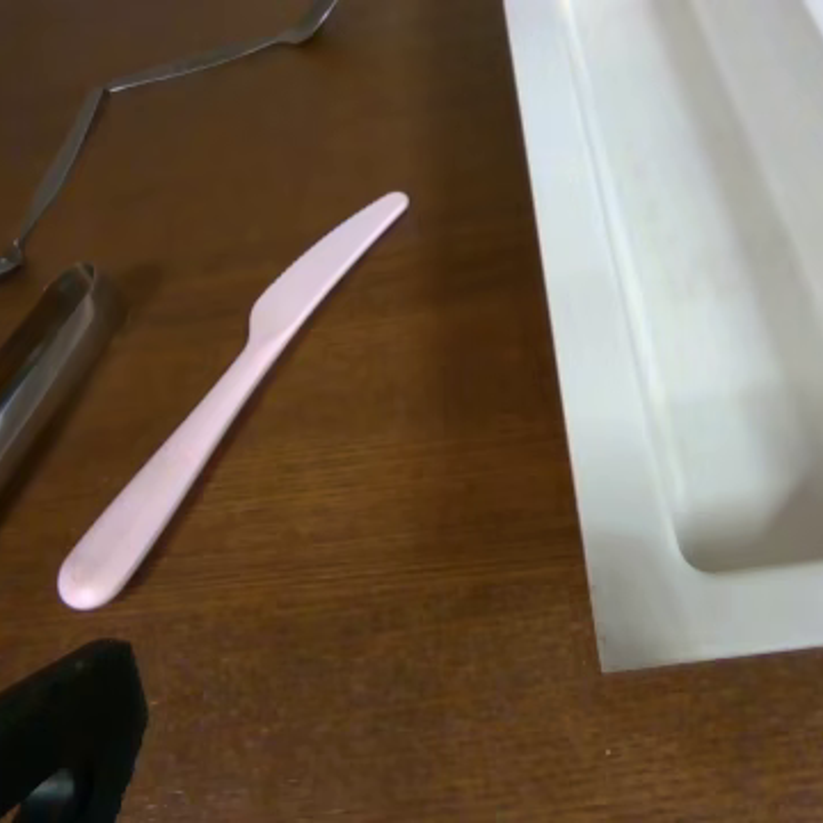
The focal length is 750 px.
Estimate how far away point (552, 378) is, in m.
0.23
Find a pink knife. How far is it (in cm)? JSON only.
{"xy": [97, 570], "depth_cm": 21.5}
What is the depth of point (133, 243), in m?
0.29
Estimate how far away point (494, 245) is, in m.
0.26
